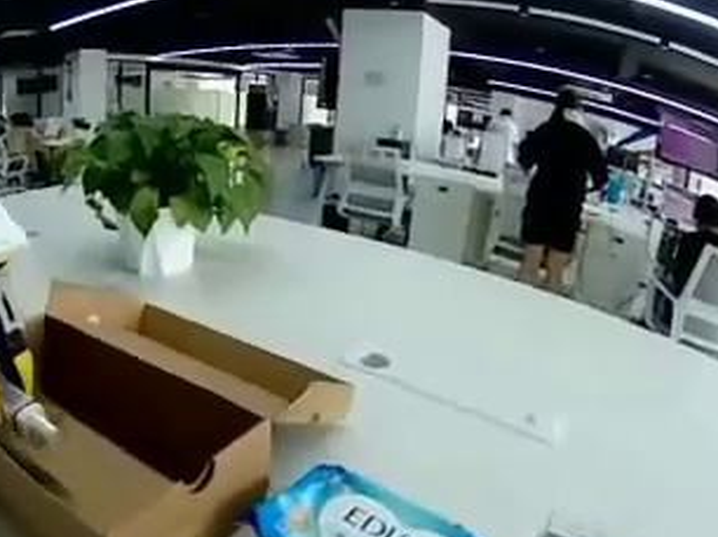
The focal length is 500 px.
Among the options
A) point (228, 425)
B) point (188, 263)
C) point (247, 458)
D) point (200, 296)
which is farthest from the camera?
point (188, 263)

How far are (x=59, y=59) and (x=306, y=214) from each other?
4309 mm

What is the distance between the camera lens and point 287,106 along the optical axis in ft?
20.236

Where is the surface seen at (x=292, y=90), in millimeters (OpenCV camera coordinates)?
(-764, -2343, 6130)

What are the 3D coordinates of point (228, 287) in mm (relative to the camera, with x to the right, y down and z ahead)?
(-220, 30, 820)

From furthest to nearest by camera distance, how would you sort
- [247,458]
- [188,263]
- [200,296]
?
[188,263], [200,296], [247,458]

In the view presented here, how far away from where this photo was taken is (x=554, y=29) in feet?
16.413

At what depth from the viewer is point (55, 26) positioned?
505.5 cm

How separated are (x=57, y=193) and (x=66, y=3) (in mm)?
4593

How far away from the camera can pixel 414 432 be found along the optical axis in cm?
49.3

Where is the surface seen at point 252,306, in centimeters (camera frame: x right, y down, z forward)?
(-16.4, 5.7, 74.7)

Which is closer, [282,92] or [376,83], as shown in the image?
[376,83]

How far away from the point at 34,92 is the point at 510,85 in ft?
20.827

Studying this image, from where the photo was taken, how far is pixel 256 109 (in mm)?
5952

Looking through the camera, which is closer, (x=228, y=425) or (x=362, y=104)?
(x=228, y=425)

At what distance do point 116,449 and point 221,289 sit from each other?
434 millimetres

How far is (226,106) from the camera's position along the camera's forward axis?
6.043m

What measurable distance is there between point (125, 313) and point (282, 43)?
20.290ft

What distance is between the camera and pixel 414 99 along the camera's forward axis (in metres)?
5.393

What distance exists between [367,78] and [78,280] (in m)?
5.309

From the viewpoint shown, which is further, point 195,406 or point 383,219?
point 383,219

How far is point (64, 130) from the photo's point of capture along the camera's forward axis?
5.142 meters

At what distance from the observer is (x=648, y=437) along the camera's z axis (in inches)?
21.62
